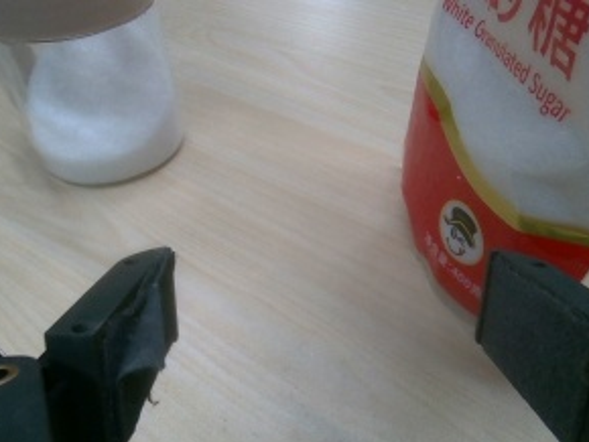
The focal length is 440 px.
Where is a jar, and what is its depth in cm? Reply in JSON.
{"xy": [76, 55], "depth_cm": 17.8}
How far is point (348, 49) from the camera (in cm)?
32.8
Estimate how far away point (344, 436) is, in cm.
14.3
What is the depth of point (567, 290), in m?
0.079
